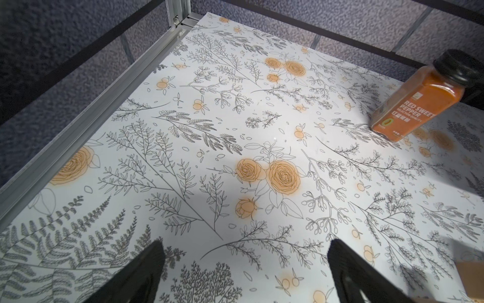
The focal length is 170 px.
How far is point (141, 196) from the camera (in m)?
0.158
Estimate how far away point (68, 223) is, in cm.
13.9
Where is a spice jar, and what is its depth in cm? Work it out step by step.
Location: (419, 102)
Opposite edges: (412, 75), (438, 113)
Span in pixels = sqrt((438 - 412)^2 + (113 - 75)^2) = 46 px
Actual span: about 5.3 cm
Depth = focal length * actual span / span in pixels = 170 * 5.3 / 46 = 19.6 cm
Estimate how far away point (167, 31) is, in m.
0.360
